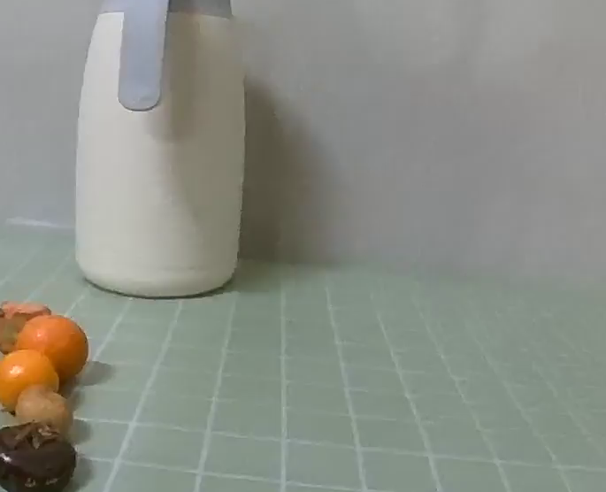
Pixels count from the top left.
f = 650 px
Question: Give me the depth of the surface at column 483, row 34. Answer in centimetres.
Answer: Depth: 58.8 cm.

Question: Estimate the camera's range to the surface at column 14, row 244. Answer in centimetres.
Answer: Depth: 58.6 cm.

Question: What distance separates the surface at column 117, row 159 from the camera, in centimetres?
Answer: Around 44.9 cm.

Question: Camera-wise, the surface at column 537, row 186 or the surface at column 229, row 140, which is closer?
Answer: The surface at column 229, row 140 is closest.

Question: Tell me the distance from the camera to the surface at column 457, row 104. Answer in centimetres.
Answer: About 60.1 cm.

Question: From this vantage point, how far off is the surface at column 459, row 149, in centimetres?
Answer: I'd estimate 61.0 cm.

Question: Judging from the image, how far is the surface at column 14, row 244 from the surface at column 117, row 159, in centimetres?
Answer: Around 20.6 cm, point to point.

Question: Distance from the surface at column 457, row 104 to the surface at column 459, row 149, in centimetres?
Answer: Estimated: 4.2 cm.

